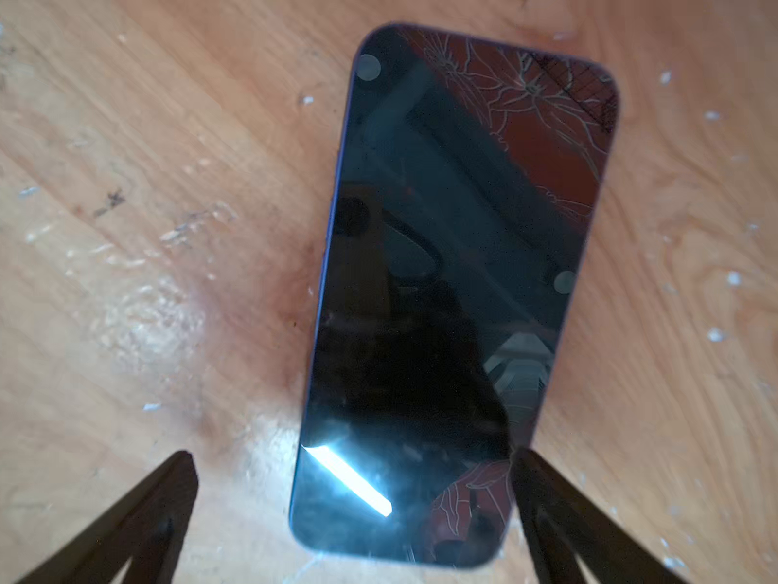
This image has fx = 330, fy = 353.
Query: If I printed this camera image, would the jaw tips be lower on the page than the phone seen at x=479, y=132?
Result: Yes.
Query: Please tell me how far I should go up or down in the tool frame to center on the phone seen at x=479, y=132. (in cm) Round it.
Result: Go 8 cm up.
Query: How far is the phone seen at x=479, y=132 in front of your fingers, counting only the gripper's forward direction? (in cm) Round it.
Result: 4 cm.
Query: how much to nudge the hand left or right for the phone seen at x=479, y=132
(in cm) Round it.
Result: Close to 4 cm to the right.
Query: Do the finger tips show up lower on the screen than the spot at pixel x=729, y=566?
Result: No.
